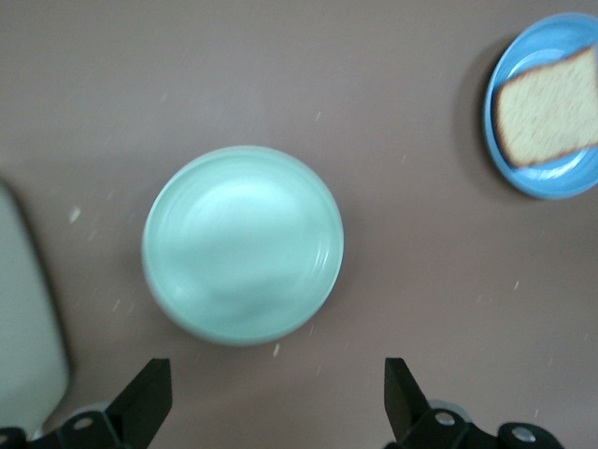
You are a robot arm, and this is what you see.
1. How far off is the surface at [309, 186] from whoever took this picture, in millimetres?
approximately 376 millimetres
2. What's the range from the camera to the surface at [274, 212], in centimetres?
approximately 38.6 centimetres
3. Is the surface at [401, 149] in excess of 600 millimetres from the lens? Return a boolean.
false
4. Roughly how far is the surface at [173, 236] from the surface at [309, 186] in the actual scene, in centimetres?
approximately 14.8 centimetres
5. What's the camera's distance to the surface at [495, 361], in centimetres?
approximately 47.3 centimetres
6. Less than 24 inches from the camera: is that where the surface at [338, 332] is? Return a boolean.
true
